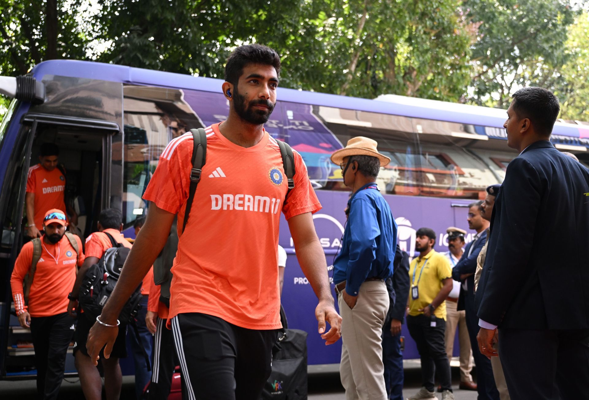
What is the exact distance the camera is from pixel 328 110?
895cm

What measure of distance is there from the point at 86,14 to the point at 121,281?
11997 millimetres

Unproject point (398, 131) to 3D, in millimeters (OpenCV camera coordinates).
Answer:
(1432, -944, 9469)

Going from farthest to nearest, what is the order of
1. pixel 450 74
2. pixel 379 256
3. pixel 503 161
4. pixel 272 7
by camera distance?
pixel 450 74
pixel 272 7
pixel 503 161
pixel 379 256

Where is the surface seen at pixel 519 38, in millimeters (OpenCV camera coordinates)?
(7296, -5220, 22359)

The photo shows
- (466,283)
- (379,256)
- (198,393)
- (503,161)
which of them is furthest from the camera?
(503,161)

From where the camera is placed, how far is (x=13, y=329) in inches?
275

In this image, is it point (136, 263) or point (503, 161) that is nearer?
point (136, 263)

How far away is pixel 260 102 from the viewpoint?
3125 mm

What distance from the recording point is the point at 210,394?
8.98 ft

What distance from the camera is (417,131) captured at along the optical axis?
9641 mm

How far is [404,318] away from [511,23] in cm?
1749

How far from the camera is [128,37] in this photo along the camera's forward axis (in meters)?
12.5

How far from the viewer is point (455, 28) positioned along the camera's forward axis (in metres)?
17.5

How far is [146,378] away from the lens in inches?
259

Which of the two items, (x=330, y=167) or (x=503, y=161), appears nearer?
(x=330, y=167)

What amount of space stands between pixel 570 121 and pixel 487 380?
668cm

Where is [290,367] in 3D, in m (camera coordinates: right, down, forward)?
(-0.04, 1.51, 6.24)

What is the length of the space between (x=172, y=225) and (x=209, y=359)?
0.86 meters

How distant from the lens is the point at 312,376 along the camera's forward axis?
10.4 m

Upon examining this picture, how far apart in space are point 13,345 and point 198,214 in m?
4.88

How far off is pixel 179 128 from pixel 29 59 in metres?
7.37
